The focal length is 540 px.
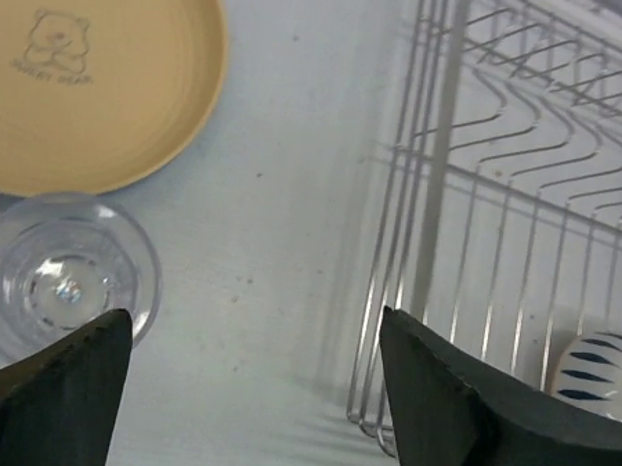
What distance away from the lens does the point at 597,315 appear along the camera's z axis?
0.476 metres

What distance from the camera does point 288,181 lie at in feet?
1.253

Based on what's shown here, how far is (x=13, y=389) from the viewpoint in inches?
3.77

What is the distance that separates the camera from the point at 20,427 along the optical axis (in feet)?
0.312

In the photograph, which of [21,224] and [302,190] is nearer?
[21,224]

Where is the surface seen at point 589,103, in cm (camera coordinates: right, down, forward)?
(25.3, -11.8, 50.8)

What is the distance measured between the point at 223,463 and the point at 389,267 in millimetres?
179

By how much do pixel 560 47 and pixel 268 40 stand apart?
28.2cm

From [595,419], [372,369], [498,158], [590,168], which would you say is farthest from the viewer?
[590,168]

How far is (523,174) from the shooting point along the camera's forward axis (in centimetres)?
46.7

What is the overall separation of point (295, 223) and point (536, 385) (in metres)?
0.241

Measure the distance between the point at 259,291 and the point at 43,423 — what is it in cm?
25.6

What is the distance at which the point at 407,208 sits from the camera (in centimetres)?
41.7

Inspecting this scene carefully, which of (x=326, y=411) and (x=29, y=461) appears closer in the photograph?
(x=29, y=461)

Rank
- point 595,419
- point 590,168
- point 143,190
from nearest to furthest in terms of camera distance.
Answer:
point 595,419 → point 143,190 → point 590,168

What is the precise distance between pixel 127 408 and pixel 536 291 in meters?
0.333

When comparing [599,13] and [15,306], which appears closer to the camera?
[15,306]

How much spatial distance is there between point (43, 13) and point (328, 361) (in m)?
0.283

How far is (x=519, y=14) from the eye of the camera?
1.613 ft

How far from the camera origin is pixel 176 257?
0.342m

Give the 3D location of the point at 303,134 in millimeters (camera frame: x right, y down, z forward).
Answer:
(-6, -70, 392)

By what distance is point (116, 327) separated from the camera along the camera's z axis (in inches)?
5.97

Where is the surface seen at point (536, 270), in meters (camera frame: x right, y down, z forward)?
(0.188, 0.031, 0.457)
